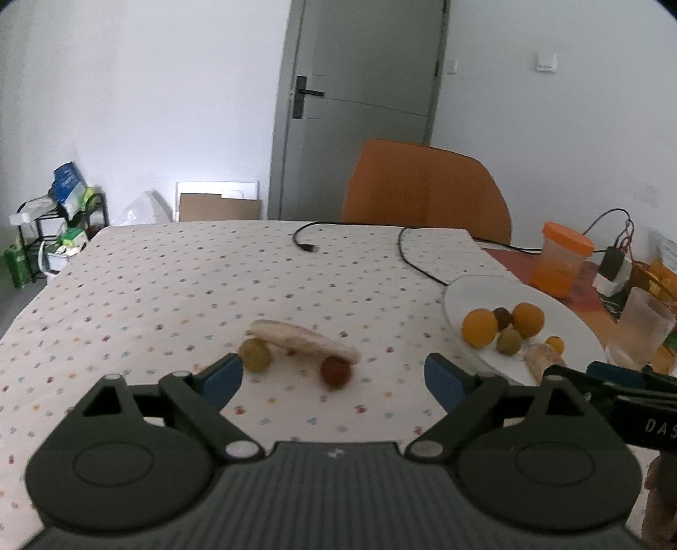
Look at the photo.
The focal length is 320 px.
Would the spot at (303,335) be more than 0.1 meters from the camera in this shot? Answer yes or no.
yes
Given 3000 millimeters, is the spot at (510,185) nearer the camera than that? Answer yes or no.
yes
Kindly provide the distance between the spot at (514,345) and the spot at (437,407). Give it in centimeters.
11.8 centimeters
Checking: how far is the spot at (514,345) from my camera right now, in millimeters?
281 millimeters
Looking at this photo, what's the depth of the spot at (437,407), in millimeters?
231 millimeters
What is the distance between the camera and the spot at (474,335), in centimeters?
28.3 centimeters
